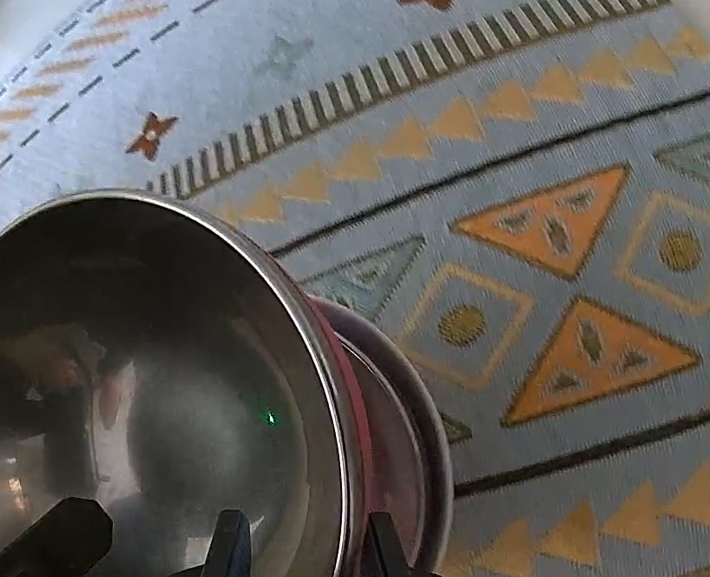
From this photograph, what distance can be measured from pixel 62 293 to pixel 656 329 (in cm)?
20.8

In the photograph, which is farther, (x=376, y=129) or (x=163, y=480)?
(x=376, y=129)

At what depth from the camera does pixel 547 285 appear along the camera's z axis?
0.692ft

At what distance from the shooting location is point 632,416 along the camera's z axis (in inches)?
7.23

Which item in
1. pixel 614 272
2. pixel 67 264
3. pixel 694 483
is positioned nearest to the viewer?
pixel 67 264

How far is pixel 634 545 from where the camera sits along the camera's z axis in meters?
0.168

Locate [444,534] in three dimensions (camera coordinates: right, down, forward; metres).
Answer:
(0.027, 0.069, 0.141)

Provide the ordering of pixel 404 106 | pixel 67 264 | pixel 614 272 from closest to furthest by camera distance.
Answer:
pixel 67 264, pixel 614 272, pixel 404 106

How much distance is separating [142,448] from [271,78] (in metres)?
0.234

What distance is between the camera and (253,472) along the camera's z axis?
14.0cm

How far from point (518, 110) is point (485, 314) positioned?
10.0cm

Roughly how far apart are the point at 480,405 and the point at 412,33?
19.9cm

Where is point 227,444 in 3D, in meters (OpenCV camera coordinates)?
(-0.036, 0.044, 0.143)

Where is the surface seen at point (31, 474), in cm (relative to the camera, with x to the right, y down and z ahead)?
(-9.8, 5.3, 13.3)

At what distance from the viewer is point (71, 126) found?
38.0 cm

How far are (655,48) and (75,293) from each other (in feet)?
0.893

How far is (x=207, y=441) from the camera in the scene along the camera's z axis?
0.145m

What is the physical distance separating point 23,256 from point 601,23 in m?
0.273

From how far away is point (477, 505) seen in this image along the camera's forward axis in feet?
0.643

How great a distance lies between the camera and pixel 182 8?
1.198 ft

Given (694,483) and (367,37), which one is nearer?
(694,483)

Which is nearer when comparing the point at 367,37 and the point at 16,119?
the point at 367,37

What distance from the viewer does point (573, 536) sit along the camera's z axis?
178mm
